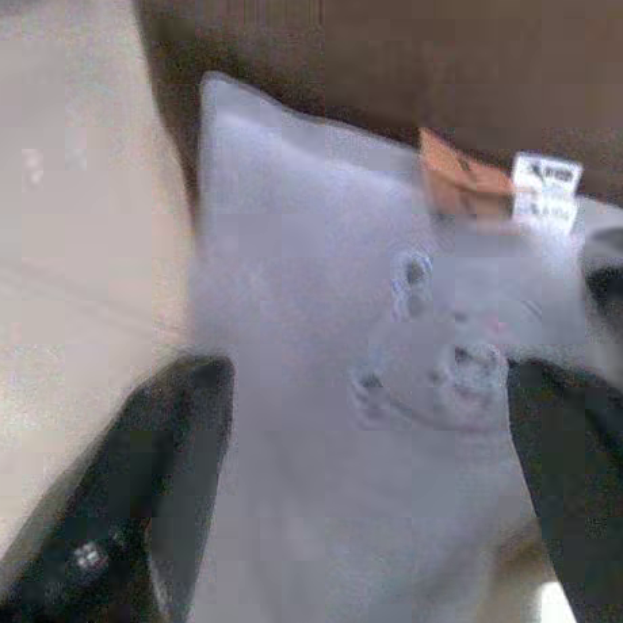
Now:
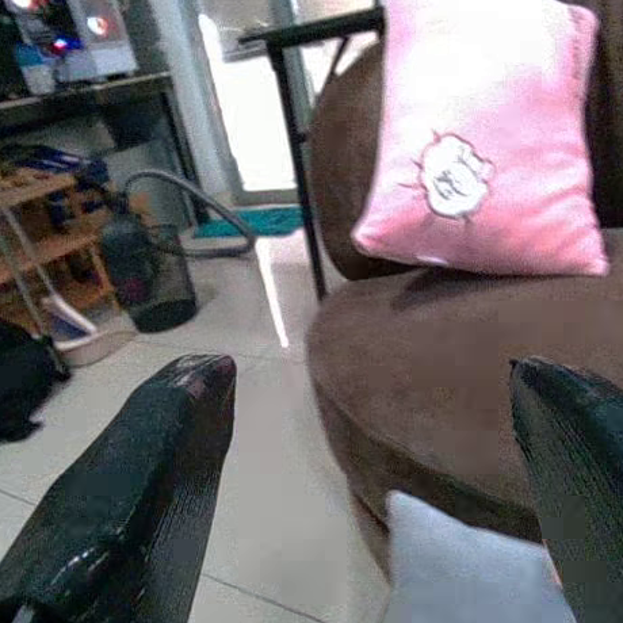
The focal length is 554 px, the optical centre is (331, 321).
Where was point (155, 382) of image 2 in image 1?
on the gripper
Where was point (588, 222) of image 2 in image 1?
out of view
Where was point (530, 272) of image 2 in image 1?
out of view
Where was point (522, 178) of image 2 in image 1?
out of view
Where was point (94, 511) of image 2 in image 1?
on the gripper
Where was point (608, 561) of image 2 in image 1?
on the gripper
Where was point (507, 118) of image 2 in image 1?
out of view
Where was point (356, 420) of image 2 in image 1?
[175, 21]
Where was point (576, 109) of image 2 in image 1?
out of view
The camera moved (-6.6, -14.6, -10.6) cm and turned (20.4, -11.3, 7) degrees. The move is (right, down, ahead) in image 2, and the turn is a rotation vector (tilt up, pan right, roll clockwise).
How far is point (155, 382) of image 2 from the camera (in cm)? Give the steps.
Same point in image 1: it moves with the camera, so can't triangulate
Depth ≈ 8.4 cm
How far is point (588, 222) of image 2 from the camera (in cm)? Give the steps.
Same point in image 1: out of view, so can't triangulate
Depth ≈ 59.0 cm
